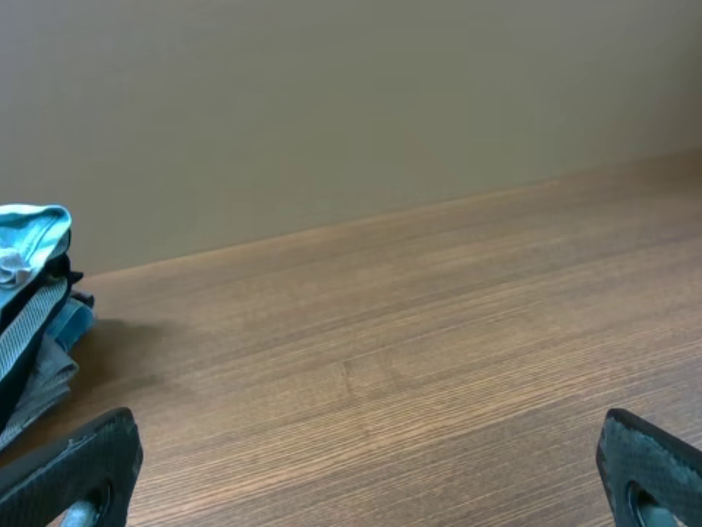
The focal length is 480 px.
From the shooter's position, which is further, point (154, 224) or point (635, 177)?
point (635, 177)

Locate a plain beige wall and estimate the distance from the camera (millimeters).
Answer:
[342, 101], 566 millimeters

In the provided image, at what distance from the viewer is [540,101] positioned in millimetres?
630

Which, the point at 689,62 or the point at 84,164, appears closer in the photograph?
the point at 84,164

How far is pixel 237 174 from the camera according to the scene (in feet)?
1.889

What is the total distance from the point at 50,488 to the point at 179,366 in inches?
14.04

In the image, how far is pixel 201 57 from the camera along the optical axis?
0.510 meters

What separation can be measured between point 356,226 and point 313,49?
0.216 meters

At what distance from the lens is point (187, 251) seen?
60.4 centimetres

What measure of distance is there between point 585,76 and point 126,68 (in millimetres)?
569

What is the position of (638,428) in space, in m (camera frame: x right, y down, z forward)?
(0.051, 0.029, 0.081)

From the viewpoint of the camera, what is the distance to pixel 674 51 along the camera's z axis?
2.118 ft

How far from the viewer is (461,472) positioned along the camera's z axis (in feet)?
0.934

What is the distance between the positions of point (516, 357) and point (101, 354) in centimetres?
36.3

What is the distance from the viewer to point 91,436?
0.081 metres

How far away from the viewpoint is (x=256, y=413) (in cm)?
35.1

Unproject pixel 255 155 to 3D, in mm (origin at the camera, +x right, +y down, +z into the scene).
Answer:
(-113, -128, 570)

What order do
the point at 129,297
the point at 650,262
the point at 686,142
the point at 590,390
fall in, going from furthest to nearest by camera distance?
1. the point at 686,142
2. the point at 129,297
3. the point at 650,262
4. the point at 590,390
